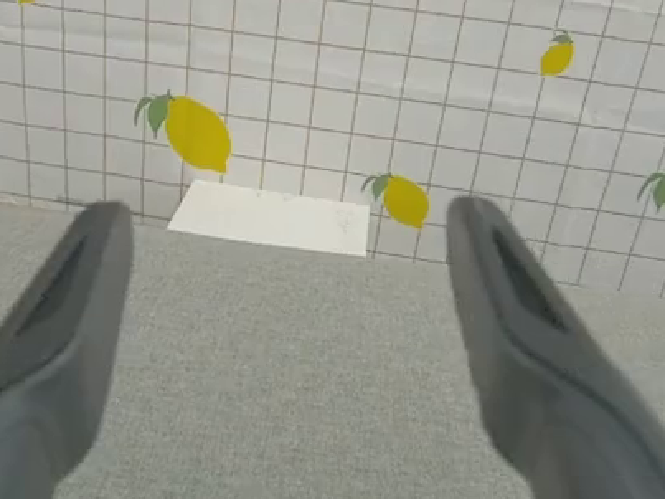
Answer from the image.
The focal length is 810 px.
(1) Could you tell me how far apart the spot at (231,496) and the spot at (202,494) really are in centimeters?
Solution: 1.0
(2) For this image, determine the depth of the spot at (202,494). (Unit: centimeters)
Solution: 28.1
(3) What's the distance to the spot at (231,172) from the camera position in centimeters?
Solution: 96.0
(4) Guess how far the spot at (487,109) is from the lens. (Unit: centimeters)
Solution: 90.0
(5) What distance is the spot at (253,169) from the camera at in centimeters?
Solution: 95.6
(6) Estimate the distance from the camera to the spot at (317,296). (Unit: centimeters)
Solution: 40.8
